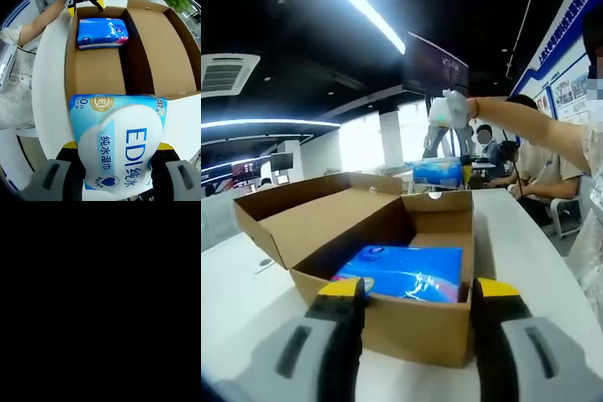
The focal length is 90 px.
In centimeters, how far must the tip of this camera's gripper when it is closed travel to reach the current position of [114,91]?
13.2

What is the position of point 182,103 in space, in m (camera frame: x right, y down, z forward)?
(0.337, 0.010, 0.246)

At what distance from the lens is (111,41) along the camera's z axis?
0.627 ft

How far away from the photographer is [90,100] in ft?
0.210

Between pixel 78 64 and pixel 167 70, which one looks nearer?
pixel 167 70

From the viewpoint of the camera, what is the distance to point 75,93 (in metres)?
0.219

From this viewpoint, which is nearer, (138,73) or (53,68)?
(138,73)

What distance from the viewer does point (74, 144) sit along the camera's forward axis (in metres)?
0.088

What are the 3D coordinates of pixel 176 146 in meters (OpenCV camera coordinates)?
(0.324, 0.207, 0.238)

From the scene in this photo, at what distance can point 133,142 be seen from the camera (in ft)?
0.197

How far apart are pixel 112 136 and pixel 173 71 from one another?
183 mm

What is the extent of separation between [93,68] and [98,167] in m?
0.221

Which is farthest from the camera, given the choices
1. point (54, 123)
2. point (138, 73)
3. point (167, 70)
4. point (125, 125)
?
point (54, 123)

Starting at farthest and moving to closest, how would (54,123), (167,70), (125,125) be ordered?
(54,123) → (167,70) → (125,125)

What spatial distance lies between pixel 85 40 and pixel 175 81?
228 mm

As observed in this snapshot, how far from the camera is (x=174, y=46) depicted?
12.8 centimetres

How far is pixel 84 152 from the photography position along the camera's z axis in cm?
6.3

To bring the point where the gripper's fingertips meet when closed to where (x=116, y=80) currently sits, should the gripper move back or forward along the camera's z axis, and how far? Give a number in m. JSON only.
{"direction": "forward", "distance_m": 0.105}

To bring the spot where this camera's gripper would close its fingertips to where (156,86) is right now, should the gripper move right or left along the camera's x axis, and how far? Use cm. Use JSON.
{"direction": "right", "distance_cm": 7.1}

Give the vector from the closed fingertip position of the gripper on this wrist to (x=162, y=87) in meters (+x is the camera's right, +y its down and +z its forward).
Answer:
(0.085, -0.083, 0.013)

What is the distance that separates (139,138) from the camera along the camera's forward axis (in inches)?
2.37

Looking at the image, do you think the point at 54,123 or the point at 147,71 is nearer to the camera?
the point at 147,71

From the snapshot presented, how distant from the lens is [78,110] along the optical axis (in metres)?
0.064

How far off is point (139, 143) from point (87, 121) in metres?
0.045

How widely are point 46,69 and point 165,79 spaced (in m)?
0.308

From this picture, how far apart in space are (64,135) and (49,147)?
75 millimetres

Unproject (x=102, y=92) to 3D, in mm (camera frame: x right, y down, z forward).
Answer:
(6, -20, 226)
